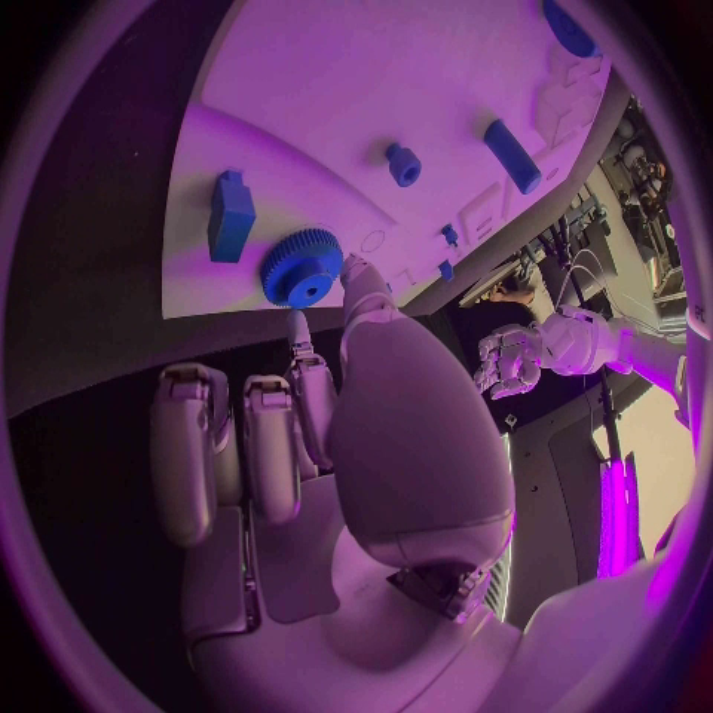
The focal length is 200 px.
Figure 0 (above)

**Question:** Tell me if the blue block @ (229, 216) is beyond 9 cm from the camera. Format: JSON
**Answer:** {"estimate": false}

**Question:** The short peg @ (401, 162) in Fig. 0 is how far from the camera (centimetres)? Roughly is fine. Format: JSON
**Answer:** {"estimate_cm": 7}

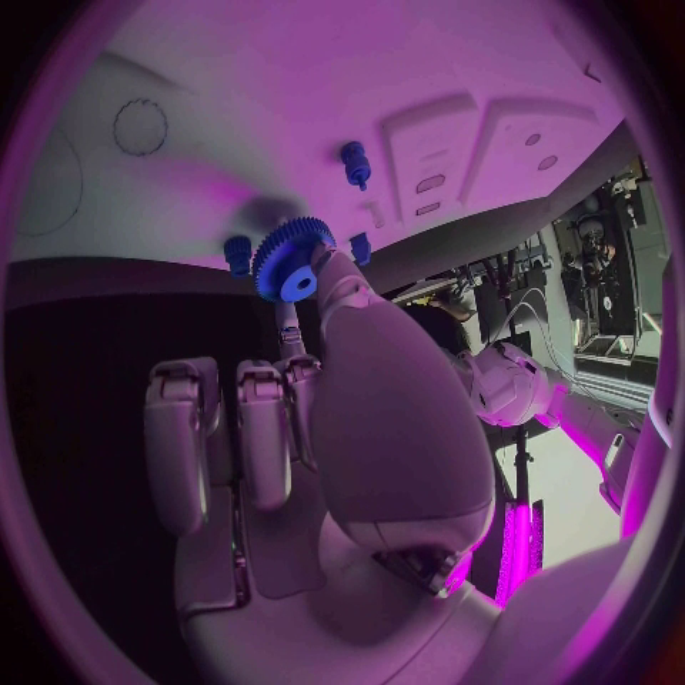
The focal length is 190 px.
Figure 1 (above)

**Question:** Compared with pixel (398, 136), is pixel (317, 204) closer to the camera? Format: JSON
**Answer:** {"estimate": false}

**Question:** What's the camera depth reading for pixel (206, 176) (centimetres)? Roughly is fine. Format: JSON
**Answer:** {"estimate_cm": 7}

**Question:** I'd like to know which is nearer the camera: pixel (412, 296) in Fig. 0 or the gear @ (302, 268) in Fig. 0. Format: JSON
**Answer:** {"estimate": "gear @ (302, 268) in Fig. 0"}

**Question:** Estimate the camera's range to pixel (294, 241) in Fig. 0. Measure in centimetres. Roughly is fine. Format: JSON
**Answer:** {"estimate_cm": 11}

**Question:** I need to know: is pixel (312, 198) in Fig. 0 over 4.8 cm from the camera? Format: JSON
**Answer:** {"estimate": true}

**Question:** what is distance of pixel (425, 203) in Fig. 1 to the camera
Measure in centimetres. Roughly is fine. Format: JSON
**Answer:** {"estimate_cm": 14}

